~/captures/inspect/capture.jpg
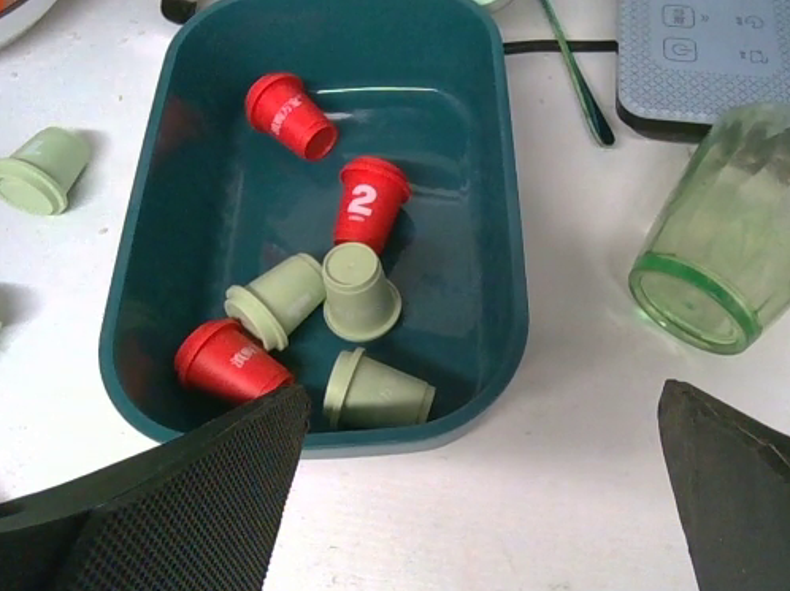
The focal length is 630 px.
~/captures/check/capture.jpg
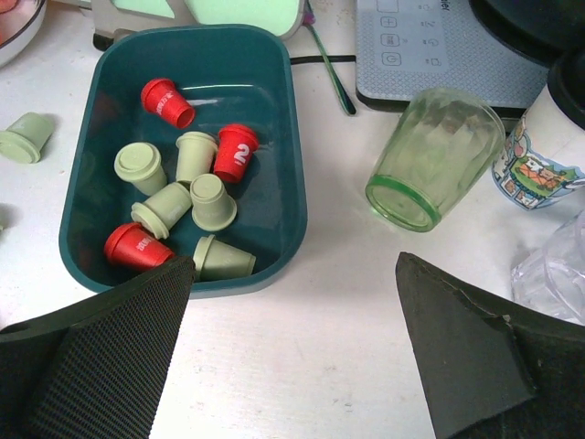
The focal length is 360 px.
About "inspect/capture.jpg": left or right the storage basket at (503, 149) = right
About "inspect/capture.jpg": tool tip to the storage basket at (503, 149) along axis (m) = 0.15
